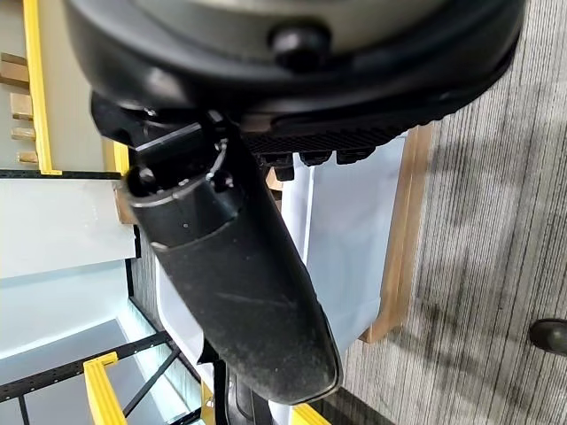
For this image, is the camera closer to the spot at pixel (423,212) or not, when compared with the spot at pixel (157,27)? no
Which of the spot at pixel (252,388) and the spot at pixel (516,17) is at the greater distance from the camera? the spot at pixel (252,388)
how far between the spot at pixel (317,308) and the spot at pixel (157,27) approximately 8.1 centimetres
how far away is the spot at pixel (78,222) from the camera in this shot approximately 180.7 centimetres
